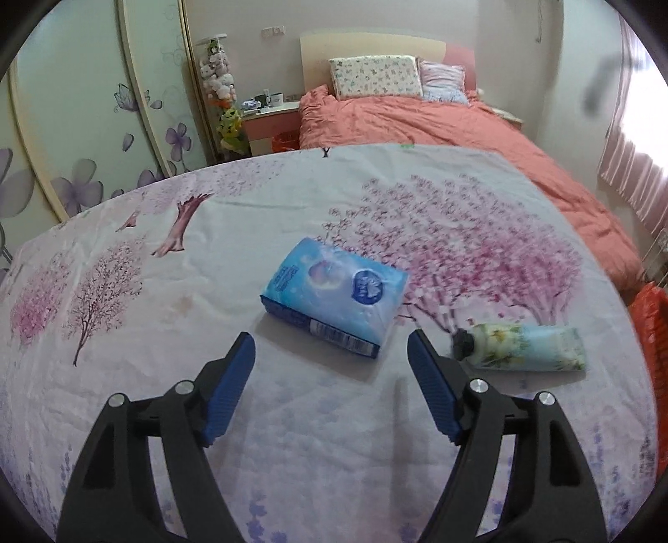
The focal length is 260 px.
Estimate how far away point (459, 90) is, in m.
1.492
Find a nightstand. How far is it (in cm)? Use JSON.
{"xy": [267, 121], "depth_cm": 153.7}
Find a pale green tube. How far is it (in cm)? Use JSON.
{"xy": [522, 348], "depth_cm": 10.6}
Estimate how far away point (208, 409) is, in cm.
6.6
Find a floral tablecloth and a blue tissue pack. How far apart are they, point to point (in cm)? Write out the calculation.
Floral tablecloth: at (167, 293), depth ≈ 16.7 cm
Blue tissue pack: at (336, 293), depth ≈ 13.6 cm
Gap in the image plane ≈ 12.9 cm
Depth gap = 16.7 − 13.6 = 3.1 cm
Straight-line distance = √(gap in the image plane² + depth gap²) = √(12.9² + 3.1²) = 13.3 cm
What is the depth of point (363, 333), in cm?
12.3
